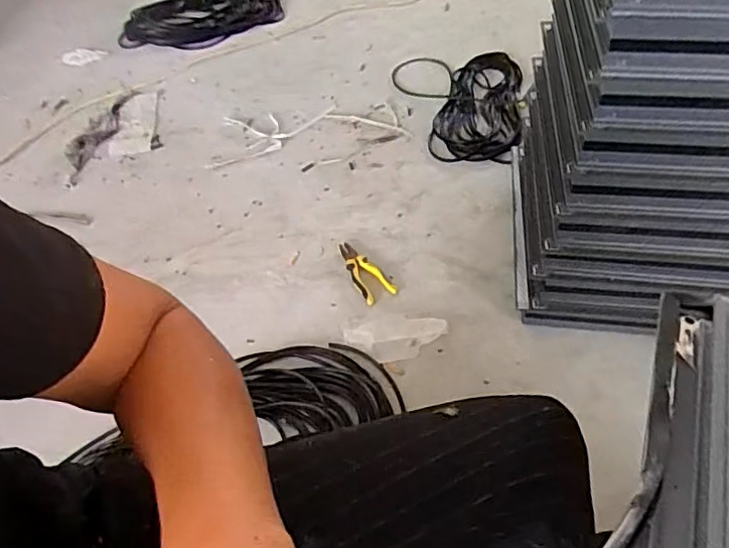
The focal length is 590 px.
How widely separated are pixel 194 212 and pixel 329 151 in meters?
0.391

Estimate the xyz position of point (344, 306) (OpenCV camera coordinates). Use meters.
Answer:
(-0.041, 0.068, 1.227)

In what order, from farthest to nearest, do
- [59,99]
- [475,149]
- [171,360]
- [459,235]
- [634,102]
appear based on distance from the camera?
[59,99], [475,149], [459,235], [634,102], [171,360]

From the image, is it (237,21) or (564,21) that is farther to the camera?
(237,21)

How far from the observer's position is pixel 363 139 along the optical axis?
1.616m

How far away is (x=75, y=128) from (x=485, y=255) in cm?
118.8

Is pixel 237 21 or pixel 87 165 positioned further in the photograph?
pixel 237 21

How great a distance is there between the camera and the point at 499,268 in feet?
4.248

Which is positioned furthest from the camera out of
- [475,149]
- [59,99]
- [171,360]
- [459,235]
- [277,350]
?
[59,99]

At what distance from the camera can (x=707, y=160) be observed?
2.876ft

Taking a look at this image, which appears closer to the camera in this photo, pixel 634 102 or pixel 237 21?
pixel 634 102

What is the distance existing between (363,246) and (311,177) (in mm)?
273

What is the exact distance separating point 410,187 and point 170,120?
27.90 inches

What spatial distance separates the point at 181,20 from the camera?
6.727ft

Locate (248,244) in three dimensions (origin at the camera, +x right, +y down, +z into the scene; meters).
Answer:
(-0.268, -0.068, 1.361)

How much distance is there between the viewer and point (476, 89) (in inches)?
67.25

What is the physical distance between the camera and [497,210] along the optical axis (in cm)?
140.4

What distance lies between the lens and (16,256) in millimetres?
292

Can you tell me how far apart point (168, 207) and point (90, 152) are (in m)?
0.317

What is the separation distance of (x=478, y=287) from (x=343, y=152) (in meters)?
0.541

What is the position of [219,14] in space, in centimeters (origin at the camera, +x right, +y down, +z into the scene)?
(-49.9, -89.0, 203.0)

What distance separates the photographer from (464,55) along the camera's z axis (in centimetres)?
196.6

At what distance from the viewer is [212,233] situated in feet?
4.581
